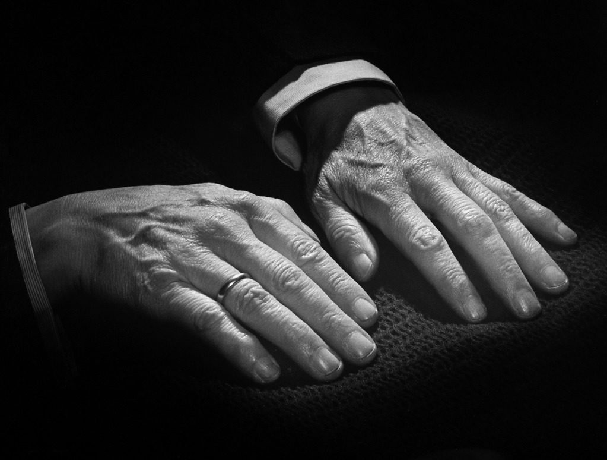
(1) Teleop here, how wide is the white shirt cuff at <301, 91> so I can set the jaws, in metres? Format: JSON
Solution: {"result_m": 0.075}
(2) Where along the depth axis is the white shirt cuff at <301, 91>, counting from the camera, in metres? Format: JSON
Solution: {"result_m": 0.499}
